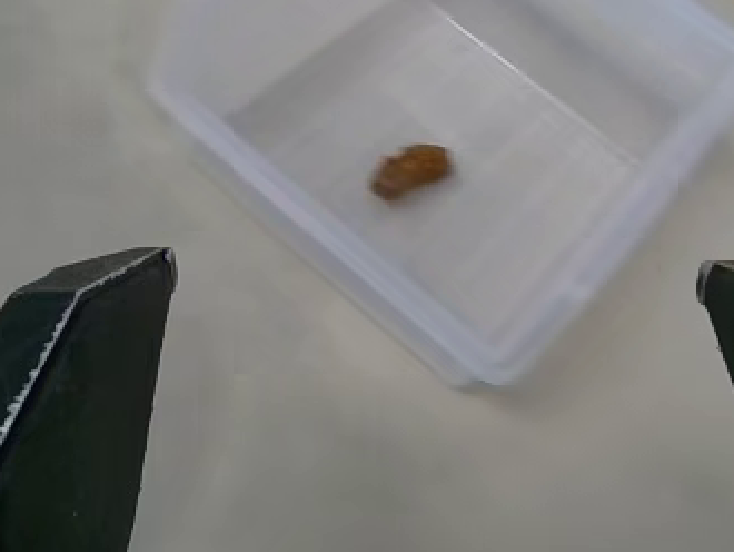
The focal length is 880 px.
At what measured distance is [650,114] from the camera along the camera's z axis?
9.61 inches

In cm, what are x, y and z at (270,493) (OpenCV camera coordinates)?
(-1.8, 4.1, 17.1)

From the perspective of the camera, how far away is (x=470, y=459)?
0.603ft

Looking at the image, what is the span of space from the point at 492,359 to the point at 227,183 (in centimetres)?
7.2

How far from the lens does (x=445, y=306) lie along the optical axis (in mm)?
195

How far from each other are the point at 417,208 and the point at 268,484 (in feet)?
0.241

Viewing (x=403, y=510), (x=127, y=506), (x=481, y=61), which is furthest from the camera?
(x=481, y=61)

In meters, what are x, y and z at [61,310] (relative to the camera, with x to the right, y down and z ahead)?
(-0.026, 0.003, 0.075)

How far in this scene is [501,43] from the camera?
0.802 feet

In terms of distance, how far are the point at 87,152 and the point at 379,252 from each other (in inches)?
2.78

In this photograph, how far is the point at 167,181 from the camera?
7.92 inches

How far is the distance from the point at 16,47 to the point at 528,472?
154 mm

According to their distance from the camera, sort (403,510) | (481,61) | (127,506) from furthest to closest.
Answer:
(481,61), (403,510), (127,506)

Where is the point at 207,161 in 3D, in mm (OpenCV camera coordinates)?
(-37, -27, 203)

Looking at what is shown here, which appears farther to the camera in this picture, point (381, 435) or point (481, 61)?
point (481, 61)

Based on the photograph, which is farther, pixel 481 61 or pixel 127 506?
pixel 481 61

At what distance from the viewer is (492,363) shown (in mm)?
193

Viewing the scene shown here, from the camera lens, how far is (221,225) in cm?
19.9

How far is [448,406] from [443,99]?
0.085 meters

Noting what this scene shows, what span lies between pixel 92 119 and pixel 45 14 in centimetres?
3.5

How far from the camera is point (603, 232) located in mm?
219

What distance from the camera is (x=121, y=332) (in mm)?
85
